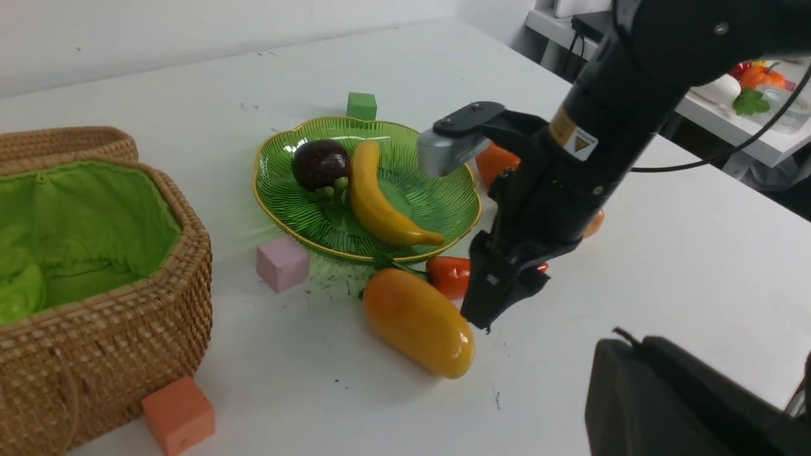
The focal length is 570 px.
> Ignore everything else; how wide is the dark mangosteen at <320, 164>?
Roughly 6.1 centimetres.
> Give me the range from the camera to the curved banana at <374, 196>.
Roughly 57.7 centimetres.
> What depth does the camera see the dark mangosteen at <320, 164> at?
Roughly 58.7 centimetres.
